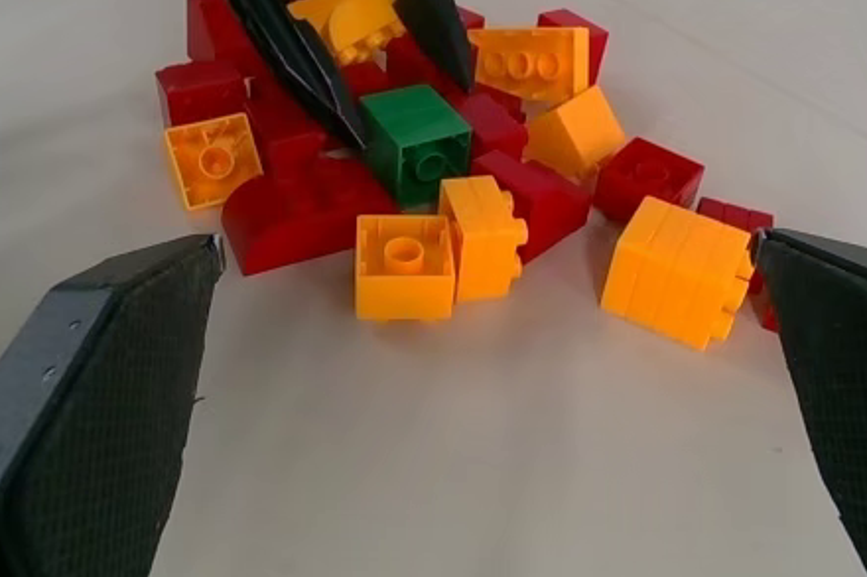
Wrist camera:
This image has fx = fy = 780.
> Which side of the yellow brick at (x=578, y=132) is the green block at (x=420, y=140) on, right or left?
left
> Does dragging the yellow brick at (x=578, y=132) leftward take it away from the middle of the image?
no
